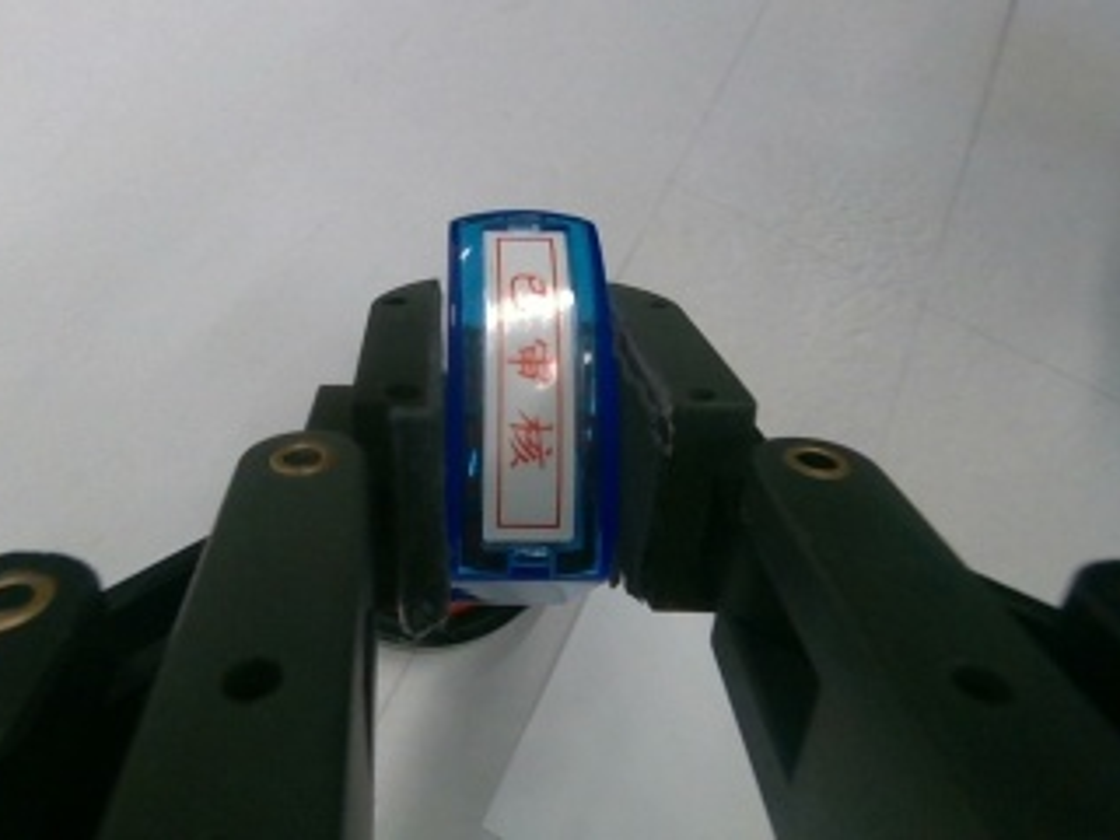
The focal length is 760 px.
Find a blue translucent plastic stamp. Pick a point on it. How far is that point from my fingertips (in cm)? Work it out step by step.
Where the fingertips would meet: pixel (498, 387), depth: about 10.8 cm
Blue translucent plastic stamp: pixel (530, 355), depth: about 10.1 cm
Ahead = object depth - fingertip depth = 10.1 - 10.8 = -0.7 cm
Right of the fingertips: about 0.4 cm
Down from the fingertips: about -0.4 cm
Straight-line distance = sqrt(ahead^2 + right^2 + down^2) = sqrt((-0.7)^2 + 0.4^2 + (-0.4)^2) = 0.9 cm
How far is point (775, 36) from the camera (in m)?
0.296
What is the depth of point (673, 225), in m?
0.248
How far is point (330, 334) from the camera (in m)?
0.216
